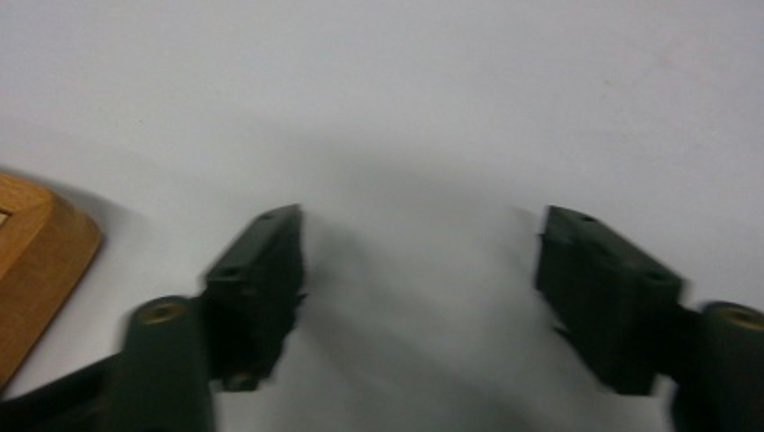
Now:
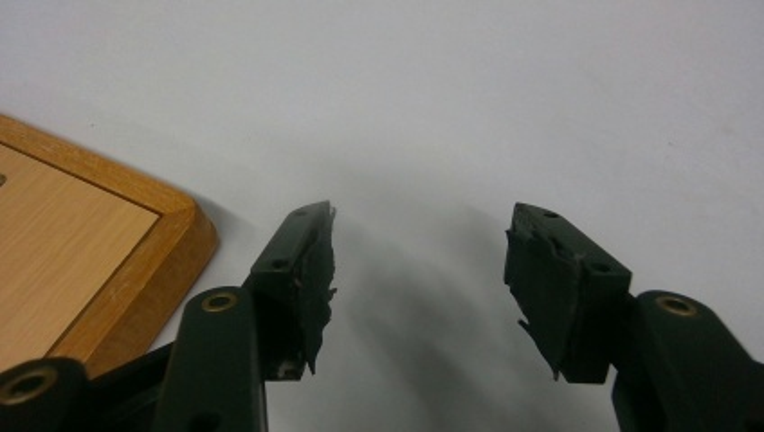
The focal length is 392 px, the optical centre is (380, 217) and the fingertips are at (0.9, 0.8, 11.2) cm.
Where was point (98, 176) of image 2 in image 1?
out of view
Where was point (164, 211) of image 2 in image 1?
[14, 210]
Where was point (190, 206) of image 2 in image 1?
[46, 200]
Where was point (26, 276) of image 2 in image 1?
out of view
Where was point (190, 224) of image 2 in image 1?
[45, 221]
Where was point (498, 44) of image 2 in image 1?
out of view
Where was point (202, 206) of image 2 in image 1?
[74, 200]
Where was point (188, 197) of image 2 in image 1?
[46, 190]
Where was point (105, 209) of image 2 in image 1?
out of view
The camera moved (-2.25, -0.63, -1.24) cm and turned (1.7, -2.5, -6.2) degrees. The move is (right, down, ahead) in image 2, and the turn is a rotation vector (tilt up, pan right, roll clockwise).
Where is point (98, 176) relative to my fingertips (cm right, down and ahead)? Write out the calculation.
Match in image 1: out of view, so can't triangulate
Depth by eye ≈ 13.7 cm
Right of the camera = (x − centre x) × depth ÷ focal length = (98 − 380) × 13.7 ÷ 392 = -9.9 cm
Down from the camera = (y − centre y) × depth ÷ focal length = (176 − 217) × 13.7 ÷ 392 = -1.4 cm
Offset = (right, down, depth) − fingertips = (-9.9, -1.4, 13.7) − (0.9, 0.8, 11.2) = (-10.8, -2.2, 2.5) cm
Would the fingertips close on that exact spot? no
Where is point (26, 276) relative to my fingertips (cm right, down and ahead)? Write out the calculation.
Match in image 1: out of view, so can't triangulate
Depth by eye ≈ 12.1 cm
Right of the camera = (x − centre x) × depth ÷ focal length = (26 − 380) × 12.1 ÷ 392 = -10.9 cm
Down from the camera = (y − centre y) × depth ÷ focal length = (276 − 217) × 12.1 ÷ 392 = 1.8 cm
Offset = (right, down, depth) − fingertips = (-10.9, 1.8, 12.1) − (0.9, 0.8, 11.2) = (-11.8, 1.0, 0.9) cm
Would the fingertips close on that exact spot? no
